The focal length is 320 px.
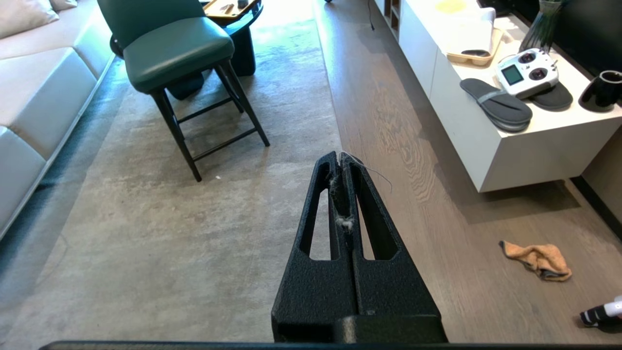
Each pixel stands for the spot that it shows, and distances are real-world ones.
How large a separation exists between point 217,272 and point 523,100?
1289mm

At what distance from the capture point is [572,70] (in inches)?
43.71

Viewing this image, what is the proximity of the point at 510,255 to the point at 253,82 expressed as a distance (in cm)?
174.0

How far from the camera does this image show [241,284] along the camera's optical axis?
4.080 ft

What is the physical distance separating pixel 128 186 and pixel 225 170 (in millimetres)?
541

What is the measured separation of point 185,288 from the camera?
1271mm

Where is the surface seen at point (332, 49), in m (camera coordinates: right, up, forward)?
(0.144, 0.912, 2.215)

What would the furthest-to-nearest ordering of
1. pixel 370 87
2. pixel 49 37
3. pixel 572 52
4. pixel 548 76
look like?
pixel 49 37 > pixel 370 87 > pixel 572 52 > pixel 548 76

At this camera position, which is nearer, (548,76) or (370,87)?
(548,76)

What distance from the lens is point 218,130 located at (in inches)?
73.20

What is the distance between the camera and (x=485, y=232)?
1213 millimetres

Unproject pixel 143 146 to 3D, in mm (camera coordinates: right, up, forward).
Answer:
(-1005, 200, 1877)

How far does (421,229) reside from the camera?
126.2 cm

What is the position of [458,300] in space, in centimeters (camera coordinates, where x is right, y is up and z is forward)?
(50.0, -41.0, 107.8)

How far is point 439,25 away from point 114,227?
5.931 ft

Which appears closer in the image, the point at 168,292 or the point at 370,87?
the point at 168,292

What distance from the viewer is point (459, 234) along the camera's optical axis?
122.4cm

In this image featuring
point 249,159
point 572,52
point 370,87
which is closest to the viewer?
point 572,52

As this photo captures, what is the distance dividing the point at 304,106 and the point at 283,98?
0.561ft

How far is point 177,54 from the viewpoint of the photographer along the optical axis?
47.33 inches

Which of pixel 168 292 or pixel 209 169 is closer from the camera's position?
pixel 168 292

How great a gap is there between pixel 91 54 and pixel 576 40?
9.080 feet

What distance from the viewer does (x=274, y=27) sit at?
8.407 ft
